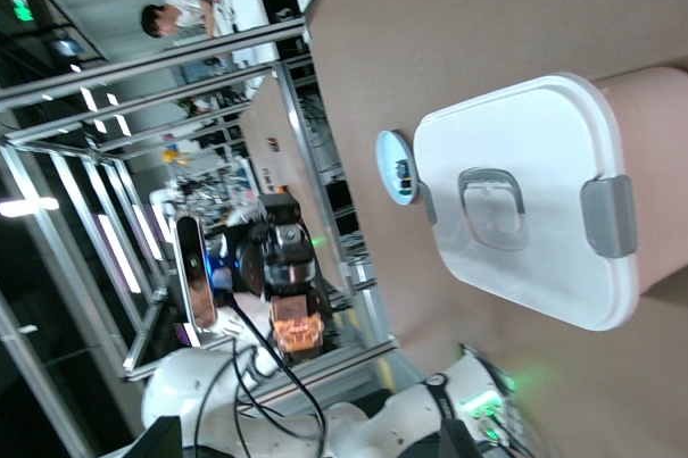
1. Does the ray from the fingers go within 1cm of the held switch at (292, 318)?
No
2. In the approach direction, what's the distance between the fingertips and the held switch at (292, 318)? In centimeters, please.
19.1cm
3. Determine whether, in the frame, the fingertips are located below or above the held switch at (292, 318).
Below
